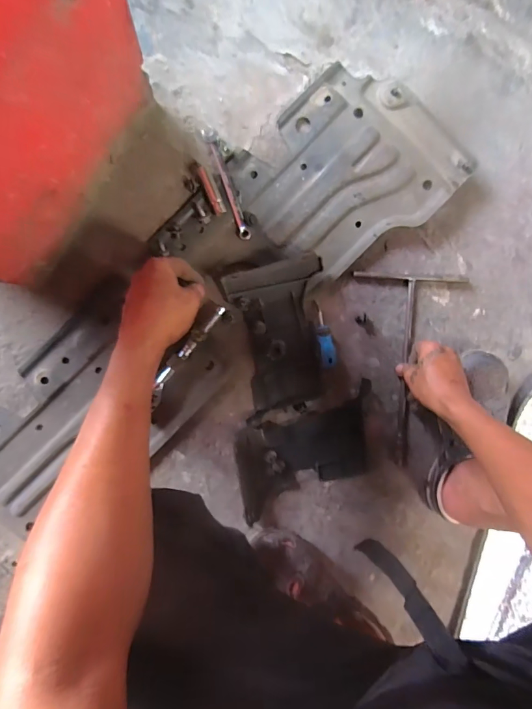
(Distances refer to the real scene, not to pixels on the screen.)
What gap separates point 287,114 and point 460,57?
276 millimetres

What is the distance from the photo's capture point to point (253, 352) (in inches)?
23.07

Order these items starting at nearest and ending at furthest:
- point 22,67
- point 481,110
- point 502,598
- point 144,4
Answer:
point 22,67, point 144,4, point 481,110, point 502,598

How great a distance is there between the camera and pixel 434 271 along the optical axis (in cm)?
60.6

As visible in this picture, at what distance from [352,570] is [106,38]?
762 millimetres

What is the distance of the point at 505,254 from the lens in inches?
24.56

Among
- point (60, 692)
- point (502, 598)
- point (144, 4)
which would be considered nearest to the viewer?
point (60, 692)

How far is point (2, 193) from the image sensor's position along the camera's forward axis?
356mm

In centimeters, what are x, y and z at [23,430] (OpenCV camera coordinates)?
(-34.2, 10.8, 55.6)

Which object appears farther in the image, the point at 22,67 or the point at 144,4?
the point at 144,4

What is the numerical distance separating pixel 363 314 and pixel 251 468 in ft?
0.936

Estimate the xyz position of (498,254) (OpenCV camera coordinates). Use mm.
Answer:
(367, -157, 622)

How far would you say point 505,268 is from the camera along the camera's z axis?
62.5cm

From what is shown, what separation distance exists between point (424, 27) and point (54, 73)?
20.96 inches

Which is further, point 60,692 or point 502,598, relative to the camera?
point 502,598

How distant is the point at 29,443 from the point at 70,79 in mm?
456

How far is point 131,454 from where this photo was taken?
316 millimetres

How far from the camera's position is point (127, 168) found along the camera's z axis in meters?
0.538

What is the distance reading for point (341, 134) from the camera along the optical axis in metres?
0.564

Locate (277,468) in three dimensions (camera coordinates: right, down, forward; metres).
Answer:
(0.017, 0.173, 0.597)

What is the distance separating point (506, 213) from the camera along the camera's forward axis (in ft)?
2.018

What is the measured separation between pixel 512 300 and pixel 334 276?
0.983 ft
